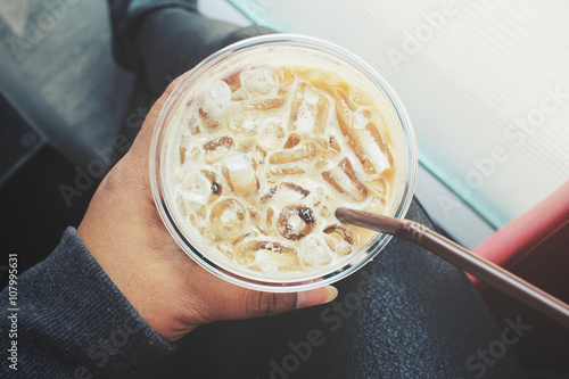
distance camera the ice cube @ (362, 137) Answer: Estimated at 22.6 cm.
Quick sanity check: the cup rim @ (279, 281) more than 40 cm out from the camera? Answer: no
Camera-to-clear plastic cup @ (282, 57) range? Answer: Estimated at 24.3 cm.
